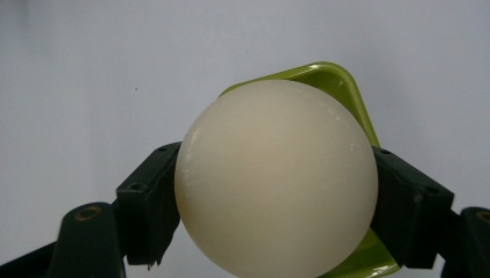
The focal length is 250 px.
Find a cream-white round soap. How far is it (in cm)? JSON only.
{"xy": [276, 176], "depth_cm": 7.2}
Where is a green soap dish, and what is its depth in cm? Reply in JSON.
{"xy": [370, 263], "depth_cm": 13.8}
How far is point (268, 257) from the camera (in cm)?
7.3
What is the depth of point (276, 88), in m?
0.078
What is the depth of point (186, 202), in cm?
7.7
